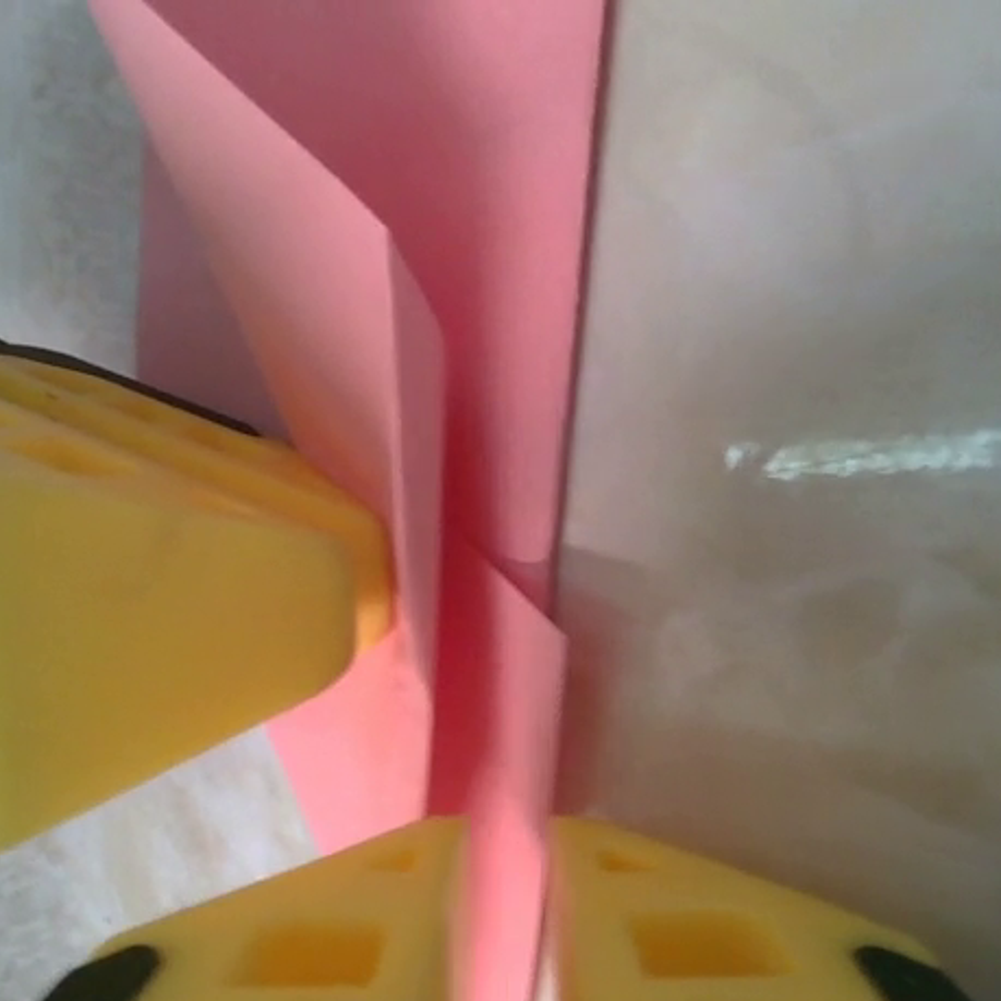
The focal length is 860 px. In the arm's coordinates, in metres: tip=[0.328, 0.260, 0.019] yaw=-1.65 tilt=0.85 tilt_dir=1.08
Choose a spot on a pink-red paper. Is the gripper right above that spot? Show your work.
Pink-red paper: pixel (347, 147)
Spot straight below the gripper: (575, 825)
Offset right in the picture ≈ -0.039 m
Offset up in the picture ≈ 0.083 m
Picture right, in the arm's axes = (cos(yaw), sin(yaw)) = (cos(-1.65), sin(-1.65)) = (-0.079, -0.997)
Picture up, in the arm's axes = (-sin(yaw), cos(yaw)) = (0.997, -0.079)
Move = offset right × picture right + offset up × picture up = -0.039 × (-0.079, -0.997) + 0.083 × (0.997, -0.079) = (0.086, 0.032) m
Goal = tip + move = (0.328, 0.260) + (0.086, 0.032) = (0.414, 0.292) m
Distance to move = √(0.086² + 0.032²) = 0.092 m
Lined up (within 0.02 m)? 0.092 ≥ 0.02, so no
